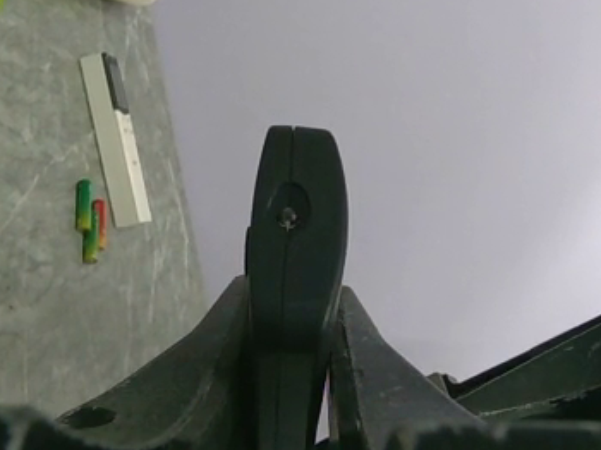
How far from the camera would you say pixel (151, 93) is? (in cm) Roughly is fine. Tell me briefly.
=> The depth is 77 centimeters.
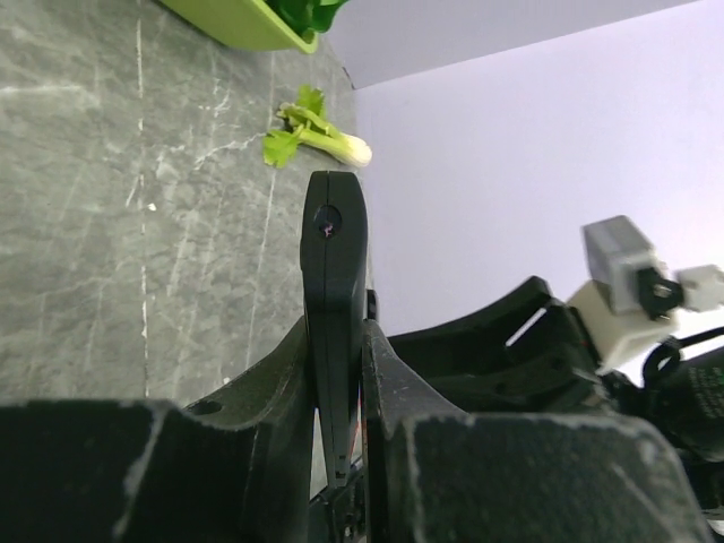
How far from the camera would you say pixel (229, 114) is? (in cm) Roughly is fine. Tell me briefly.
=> The depth is 41 centimeters.
